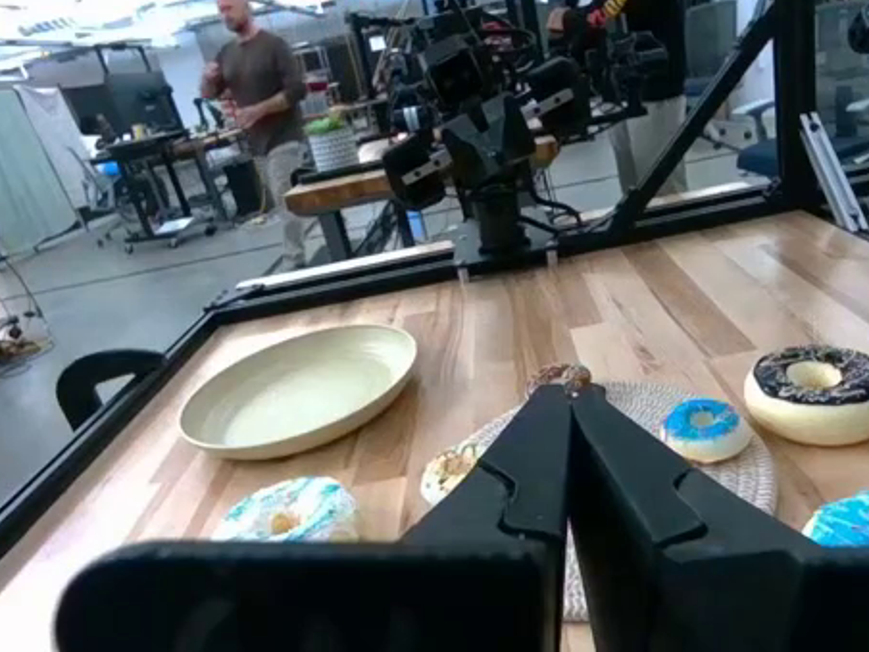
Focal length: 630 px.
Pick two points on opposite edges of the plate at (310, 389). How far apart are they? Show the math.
Actual size ≈ 19.5 cm
Opposite edges: (181, 433), (416, 355)
Apparent size = √((416 - 181)² + (433 - 355)²) = 248 px
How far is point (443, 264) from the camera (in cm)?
79.1
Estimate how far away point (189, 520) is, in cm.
42.0
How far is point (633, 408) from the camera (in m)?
0.428
